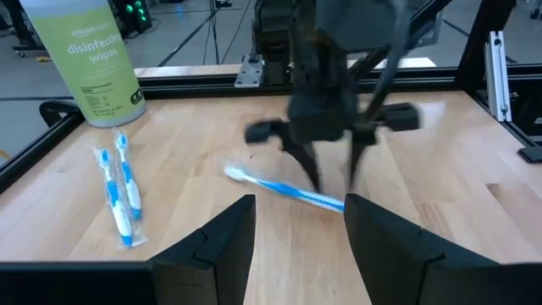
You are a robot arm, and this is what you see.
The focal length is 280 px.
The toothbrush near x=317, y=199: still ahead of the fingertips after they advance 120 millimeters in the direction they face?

yes

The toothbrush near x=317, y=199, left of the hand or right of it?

right

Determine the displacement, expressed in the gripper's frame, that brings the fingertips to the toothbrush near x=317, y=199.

41 millimeters to the right, 106 millimeters down and 193 millimeters forward

